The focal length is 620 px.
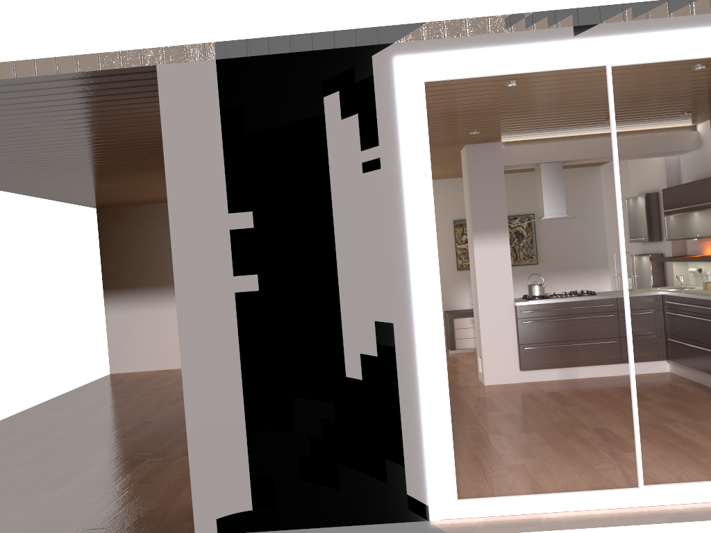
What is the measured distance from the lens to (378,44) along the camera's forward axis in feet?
11.4

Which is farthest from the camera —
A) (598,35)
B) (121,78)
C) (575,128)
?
(575,128)

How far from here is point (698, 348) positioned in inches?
235

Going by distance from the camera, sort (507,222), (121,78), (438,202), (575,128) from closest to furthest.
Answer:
1. (121,78)
2. (575,128)
3. (507,222)
4. (438,202)

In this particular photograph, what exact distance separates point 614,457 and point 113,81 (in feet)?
13.5

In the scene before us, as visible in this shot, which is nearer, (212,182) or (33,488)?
(212,182)

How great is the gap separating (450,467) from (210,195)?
2.06 meters

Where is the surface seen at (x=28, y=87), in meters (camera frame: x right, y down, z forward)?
(-1.97, -1.08, 3.71)

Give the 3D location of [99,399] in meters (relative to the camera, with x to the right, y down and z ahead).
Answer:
(-3.28, 1.71, 7.90)

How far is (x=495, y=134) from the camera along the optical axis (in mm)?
6398

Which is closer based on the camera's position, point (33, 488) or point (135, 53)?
point (135, 53)

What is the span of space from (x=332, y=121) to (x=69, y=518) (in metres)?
3.01

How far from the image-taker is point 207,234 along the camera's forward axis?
3.50 m

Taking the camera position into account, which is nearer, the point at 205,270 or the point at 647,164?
the point at 205,270

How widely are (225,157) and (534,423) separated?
3.46m

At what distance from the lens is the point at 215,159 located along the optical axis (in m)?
3.50

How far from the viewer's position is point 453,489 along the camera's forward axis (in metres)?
3.50

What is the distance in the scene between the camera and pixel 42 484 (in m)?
4.66

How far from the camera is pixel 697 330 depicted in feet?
19.8

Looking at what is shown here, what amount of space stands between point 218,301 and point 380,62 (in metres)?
1.64

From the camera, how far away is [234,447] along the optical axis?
351 centimetres

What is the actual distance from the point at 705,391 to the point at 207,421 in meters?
4.80

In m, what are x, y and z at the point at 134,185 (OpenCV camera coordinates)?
(-2.84, -1.04, 7.90)
